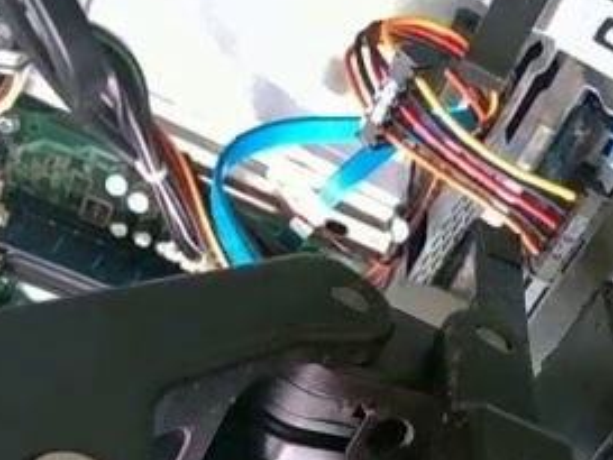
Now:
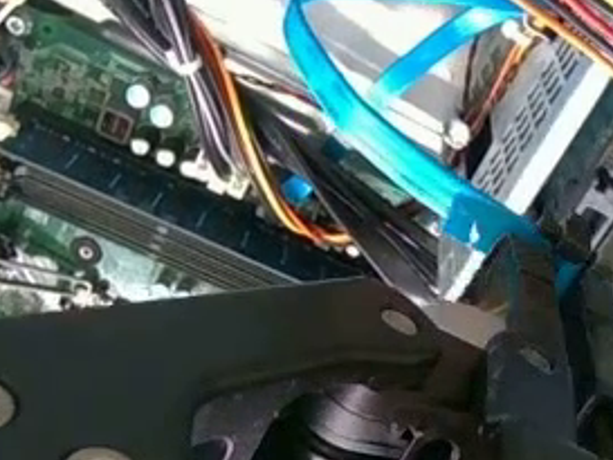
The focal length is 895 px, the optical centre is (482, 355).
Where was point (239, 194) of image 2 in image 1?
[207, 270]
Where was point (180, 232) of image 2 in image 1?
hidden
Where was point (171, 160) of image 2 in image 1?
[148, 241]
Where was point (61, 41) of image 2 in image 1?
[46, 137]
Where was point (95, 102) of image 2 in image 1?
[78, 189]
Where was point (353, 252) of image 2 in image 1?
hidden
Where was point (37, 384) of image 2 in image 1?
on the gripper
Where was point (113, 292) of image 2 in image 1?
hidden
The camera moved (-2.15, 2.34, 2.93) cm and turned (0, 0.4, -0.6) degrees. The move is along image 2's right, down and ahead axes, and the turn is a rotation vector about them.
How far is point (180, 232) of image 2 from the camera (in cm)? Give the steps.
Same point in image 1: hidden, so can't triangulate
Depth by eye ≈ 30.5 cm
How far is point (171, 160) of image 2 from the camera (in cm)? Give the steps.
Same point in image 1: (148, 241)
Lens distortion: small
With the camera's turn undone = (148, 241) rotated by (0, -0.4, 0.6) degrees = (142, 237)
Disparity in y = 237 − 160 = 77 px
Pixels from centre = 237 − 355 = -118 px
Depth = (focal length × move down − pixels from centre × move ahead) ÷ disparity = (895 × 2.34 − (-118) × 2.93) ÷ 77 = (2094.3 − (-345.74)) ÷ 77 = 2440.04 ÷ 77 = 31.7 cm
